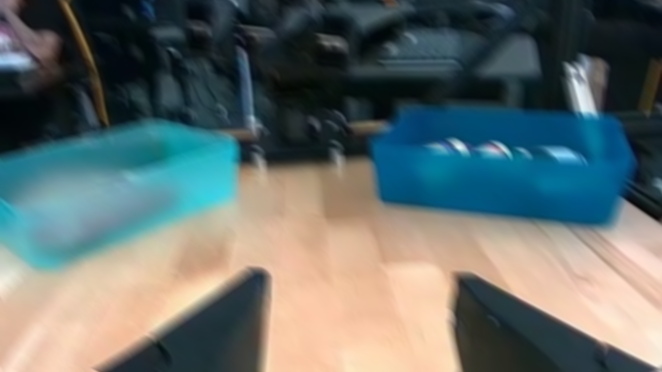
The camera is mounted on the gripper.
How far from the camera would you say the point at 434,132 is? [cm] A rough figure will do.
73
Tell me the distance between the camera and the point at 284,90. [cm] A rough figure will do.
73
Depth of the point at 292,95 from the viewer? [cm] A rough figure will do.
74
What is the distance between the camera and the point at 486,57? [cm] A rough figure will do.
74
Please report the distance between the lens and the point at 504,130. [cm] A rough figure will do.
70
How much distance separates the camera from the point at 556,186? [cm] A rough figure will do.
54
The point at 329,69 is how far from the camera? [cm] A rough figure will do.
57
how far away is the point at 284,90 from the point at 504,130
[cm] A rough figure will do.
29
